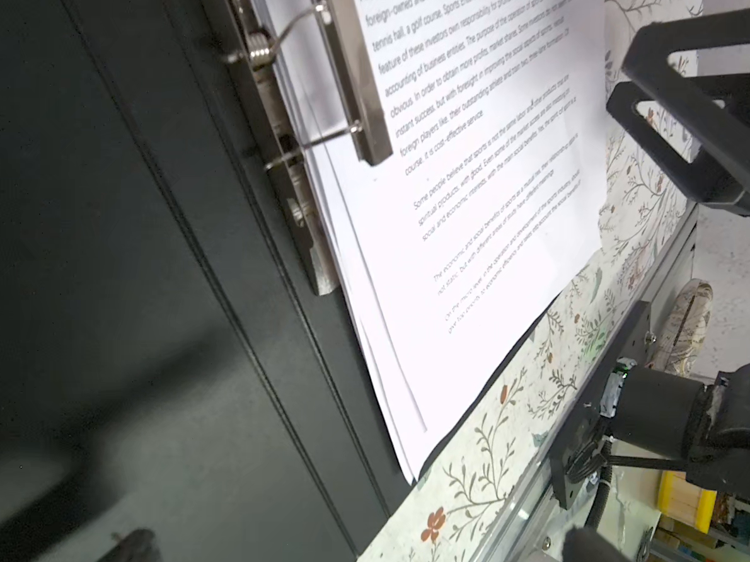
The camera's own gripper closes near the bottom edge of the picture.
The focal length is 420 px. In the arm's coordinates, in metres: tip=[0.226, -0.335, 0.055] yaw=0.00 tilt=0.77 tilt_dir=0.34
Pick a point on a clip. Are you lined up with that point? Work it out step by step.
Clip: pixel (349, 68)
Spot straight below the gripper: (251, 457)
Gap right in the picture ≈ 0.019 m
Gap up in the picture ≈ 0.101 m
Picture right, in the arm's axes = (cos(yaw), sin(yaw)) = (cos(0.00), sin(0.00)) = (1.000, 0.000)
Picture up, in the arm's axes = (-sin(yaw), cos(yaw)) = (0.000, 1.000)
Move = gap right × picture right + gap up × picture up = 0.019 × (1.000, 0.000) + 0.101 × (0.000, 1.000) = (0.019, 0.101) m
Target = tip + move = (0.226, -0.335) + (0.019, 0.101) = (0.245, -0.234) m
Length of the move = √(0.019² + 0.101²) = 0.103 m
Lined up (within 0.02 m)? 0.103 ≥ 0.02, so no
